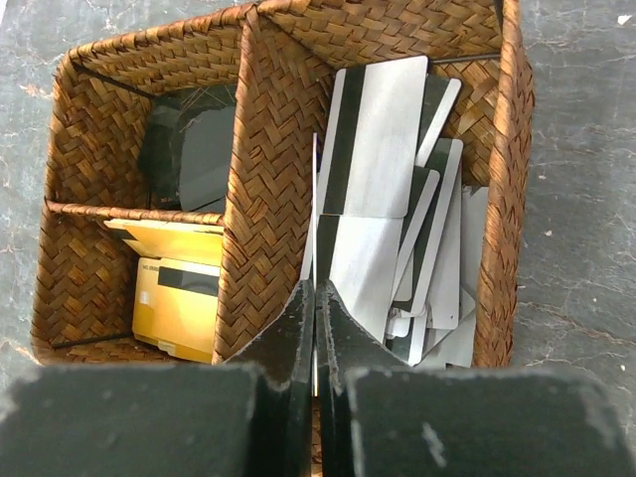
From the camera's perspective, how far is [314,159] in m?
0.237

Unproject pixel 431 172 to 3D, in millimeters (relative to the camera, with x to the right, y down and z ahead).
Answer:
(54, -31, 204)

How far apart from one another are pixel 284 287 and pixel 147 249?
0.391ft

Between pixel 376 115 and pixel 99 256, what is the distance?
208mm

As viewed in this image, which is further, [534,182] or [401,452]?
[534,182]

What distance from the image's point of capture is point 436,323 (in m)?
0.198

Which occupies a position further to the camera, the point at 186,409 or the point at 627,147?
the point at 627,147

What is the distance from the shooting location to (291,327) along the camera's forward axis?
9.9 centimetres

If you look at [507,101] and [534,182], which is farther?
[534,182]

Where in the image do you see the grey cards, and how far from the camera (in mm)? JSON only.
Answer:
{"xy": [379, 139], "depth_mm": 222}

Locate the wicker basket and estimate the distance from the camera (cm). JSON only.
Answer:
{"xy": [259, 149], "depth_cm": 19.7}

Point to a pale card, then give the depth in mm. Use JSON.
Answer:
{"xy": [315, 229], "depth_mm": 233}

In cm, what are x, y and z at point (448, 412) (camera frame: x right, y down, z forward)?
(1.0, 1.3, 3.2)

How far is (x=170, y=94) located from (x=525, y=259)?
254 mm

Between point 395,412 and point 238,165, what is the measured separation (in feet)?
0.542

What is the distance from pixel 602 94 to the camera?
18.6 cm

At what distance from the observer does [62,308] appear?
274 mm

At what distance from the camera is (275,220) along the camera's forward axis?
211 mm

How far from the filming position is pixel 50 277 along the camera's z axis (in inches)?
10.50

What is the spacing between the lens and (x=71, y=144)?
0.269 m
